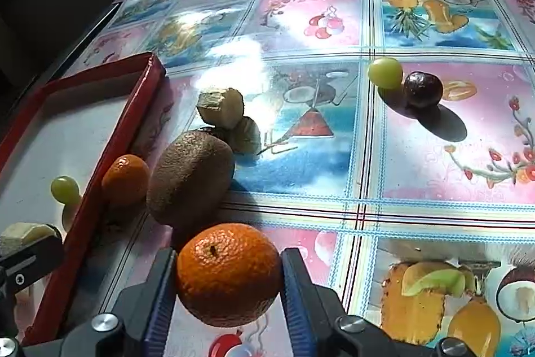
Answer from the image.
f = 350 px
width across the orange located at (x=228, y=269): 3.3 cm
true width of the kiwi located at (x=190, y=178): 4.4 cm
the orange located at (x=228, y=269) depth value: 10.2 cm
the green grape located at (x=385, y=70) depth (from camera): 21.2 cm
